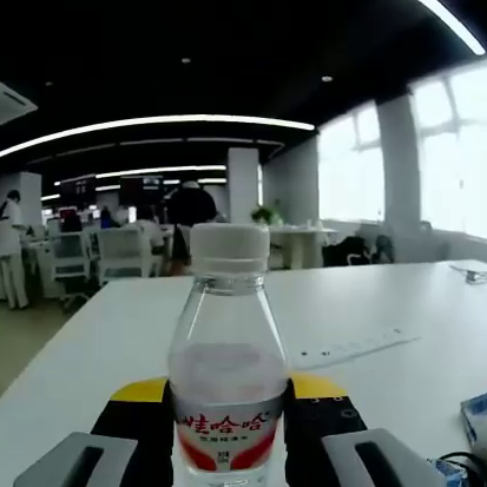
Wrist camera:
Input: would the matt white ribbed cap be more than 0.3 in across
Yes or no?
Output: Yes.
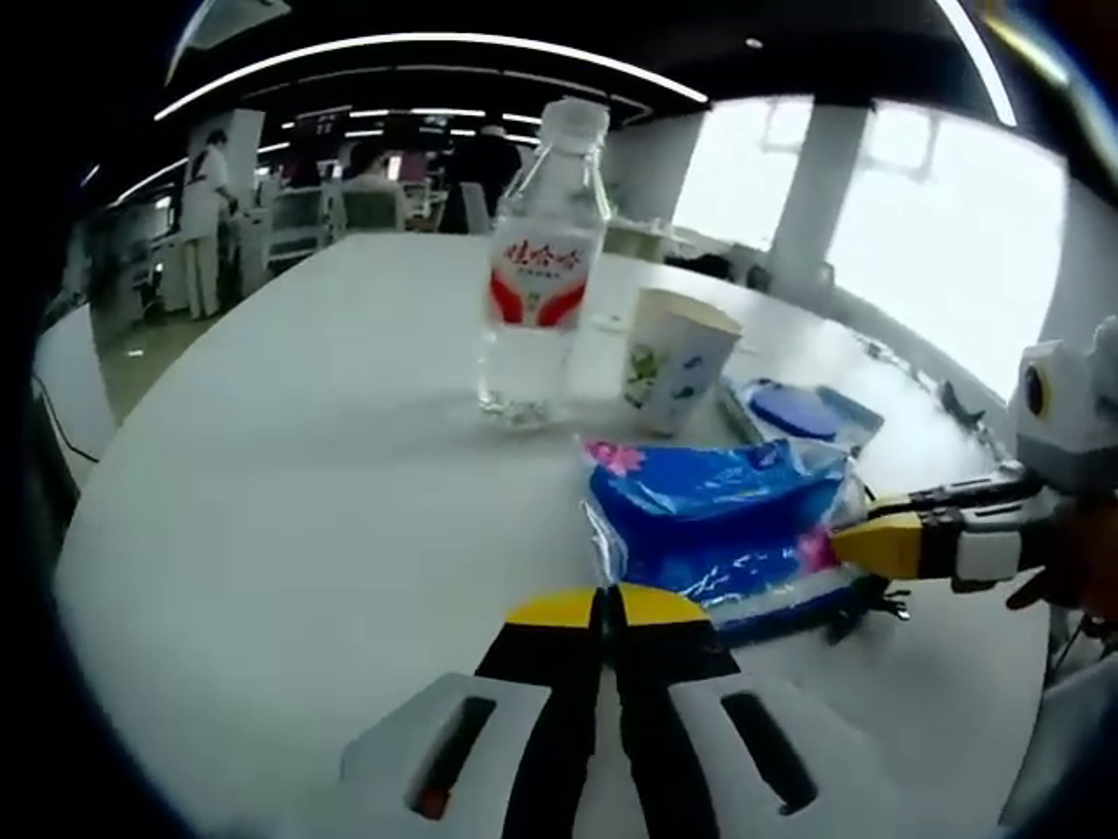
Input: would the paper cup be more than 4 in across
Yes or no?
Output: No.
